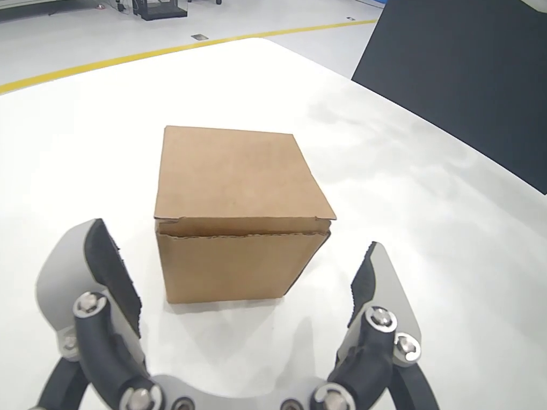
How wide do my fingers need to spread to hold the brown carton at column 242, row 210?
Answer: 8.2 centimetres
